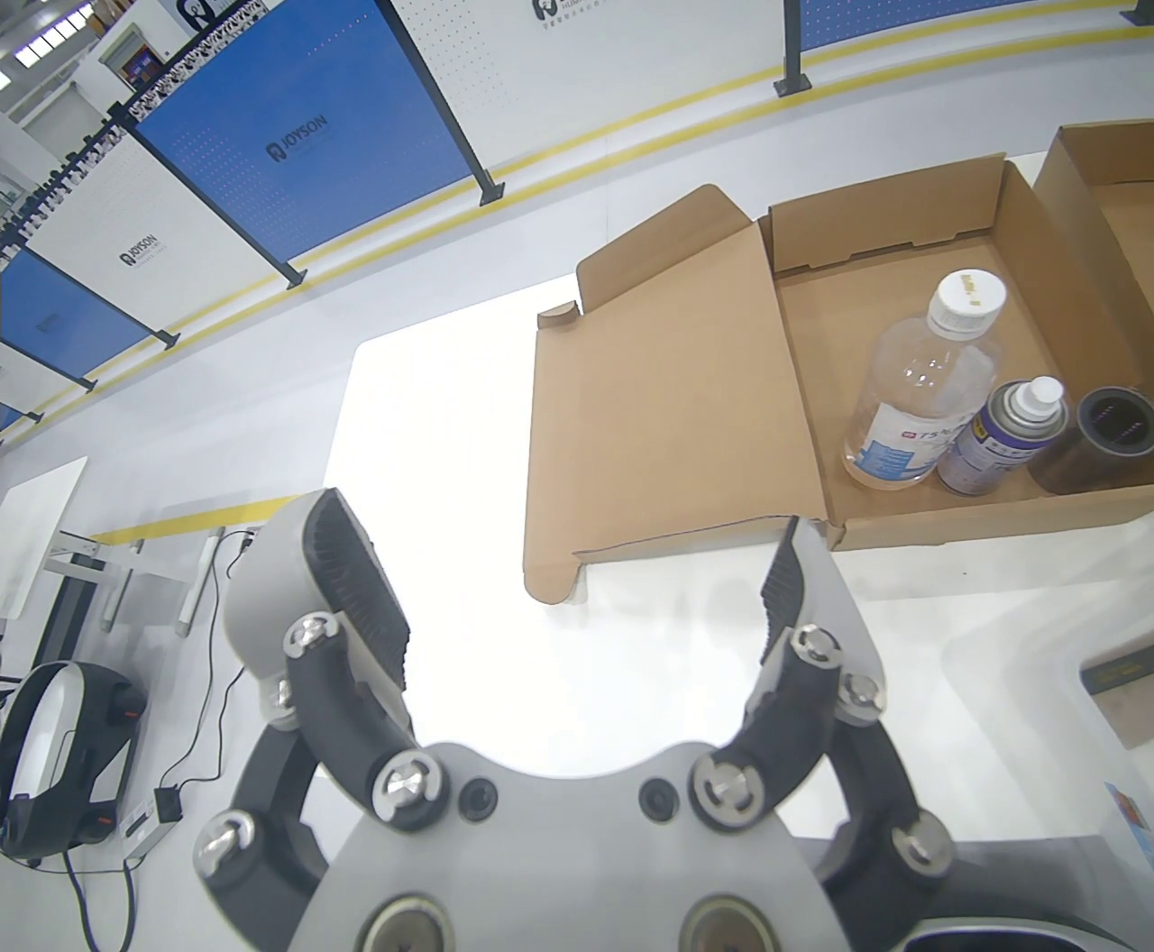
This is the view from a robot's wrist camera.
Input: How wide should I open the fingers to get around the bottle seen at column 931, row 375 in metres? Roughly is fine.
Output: 0.06
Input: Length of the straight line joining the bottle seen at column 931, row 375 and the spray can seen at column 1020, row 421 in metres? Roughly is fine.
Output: 0.07
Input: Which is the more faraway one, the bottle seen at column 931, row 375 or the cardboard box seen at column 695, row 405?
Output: cardboard box
